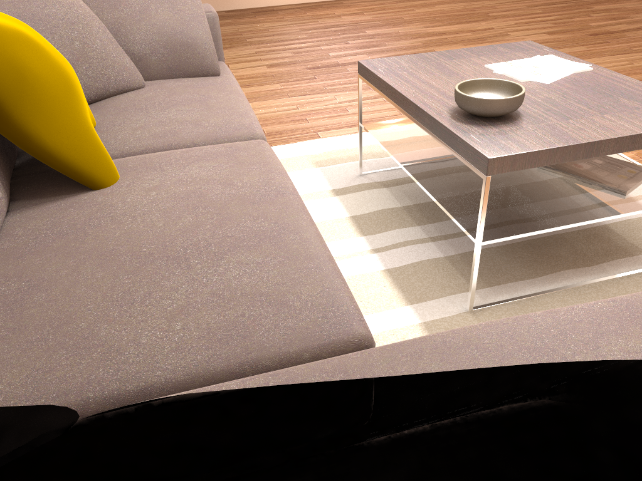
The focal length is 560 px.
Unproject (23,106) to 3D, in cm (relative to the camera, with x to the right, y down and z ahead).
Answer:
(-70, -32, 131)

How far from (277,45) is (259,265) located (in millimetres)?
4376

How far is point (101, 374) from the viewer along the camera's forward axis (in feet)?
2.98

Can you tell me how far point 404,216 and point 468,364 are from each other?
1.54m

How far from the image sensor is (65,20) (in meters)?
1.86

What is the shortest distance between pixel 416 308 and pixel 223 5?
5877mm

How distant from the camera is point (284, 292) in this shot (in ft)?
3.48

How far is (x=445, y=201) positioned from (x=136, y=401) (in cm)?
133

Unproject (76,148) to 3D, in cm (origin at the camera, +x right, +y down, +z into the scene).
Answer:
(-62, -23, 140)

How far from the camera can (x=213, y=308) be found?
102 cm

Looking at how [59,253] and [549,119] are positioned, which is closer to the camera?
[59,253]

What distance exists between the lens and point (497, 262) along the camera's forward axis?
6.77 feet

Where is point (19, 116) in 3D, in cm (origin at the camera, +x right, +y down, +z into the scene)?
(-71, -29, 130)

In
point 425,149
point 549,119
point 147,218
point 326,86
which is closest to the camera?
point 147,218

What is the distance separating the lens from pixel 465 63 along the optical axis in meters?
2.33

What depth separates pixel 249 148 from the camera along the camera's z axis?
167 cm

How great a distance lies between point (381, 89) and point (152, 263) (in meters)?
1.40

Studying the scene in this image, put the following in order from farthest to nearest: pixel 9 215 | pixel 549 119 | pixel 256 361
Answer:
pixel 549 119, pixel 9 215, pixel 256 361

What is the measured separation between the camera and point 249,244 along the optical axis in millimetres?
1190

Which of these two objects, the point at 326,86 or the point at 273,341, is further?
the point at 326,86

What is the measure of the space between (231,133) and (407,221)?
89cm

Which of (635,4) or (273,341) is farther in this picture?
(635,4)

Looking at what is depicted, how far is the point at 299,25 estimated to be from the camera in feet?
18.9
